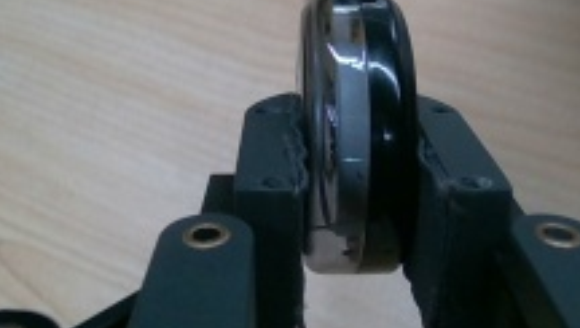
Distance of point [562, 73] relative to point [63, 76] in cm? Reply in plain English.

From point [63, 76] to point [562, 73] it is 20.2 cm.

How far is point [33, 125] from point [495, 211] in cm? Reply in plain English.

Taking depth into account, point [33, 125] and point [495, 211] are 20.2 cm apart.

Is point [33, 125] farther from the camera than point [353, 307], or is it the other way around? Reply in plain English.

Of point [33, 125] and point [353, 307], the more remote from the camera is point [33, 125].

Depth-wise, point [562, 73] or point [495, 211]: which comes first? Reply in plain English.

Of point [562, 73] and point [495, 211], the one in front from the camera's view is point [495, 211].

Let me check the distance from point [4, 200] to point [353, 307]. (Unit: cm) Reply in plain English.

Measured in 3D, the distance from point [4, 200] to point [353, 307] is 12.9 cm.

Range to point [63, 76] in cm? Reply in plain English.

The scene depth at point [63, 76] is 24.4 cm.

